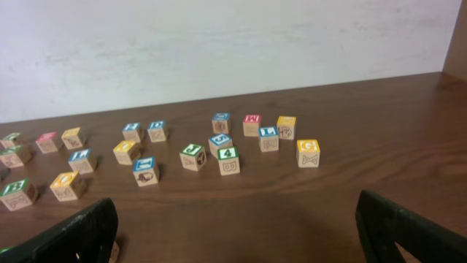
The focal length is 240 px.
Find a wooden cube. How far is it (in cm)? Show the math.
Location: (193, 153)
Edge pixels: (180, 157), (206, 157)
Size in the image = 206 - 180 = 26 px
True size ~ 4.1 cm
Depth = focal length * true size / size in the image = 240 * 4.1 / 26 = 37.8 cm
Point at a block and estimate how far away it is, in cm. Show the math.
Location: (309, 150)
Edge pixels: (308, 139), (308, 166)
Size in the image = 166 - 139 = 27 px
True size ~ 4.1 cm
Depth = focal length * true size / size in the image = 240 * 4.1 / 27 = 36.4 cm
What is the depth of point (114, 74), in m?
0.582
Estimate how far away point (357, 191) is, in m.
0.306
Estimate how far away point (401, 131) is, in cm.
40.9
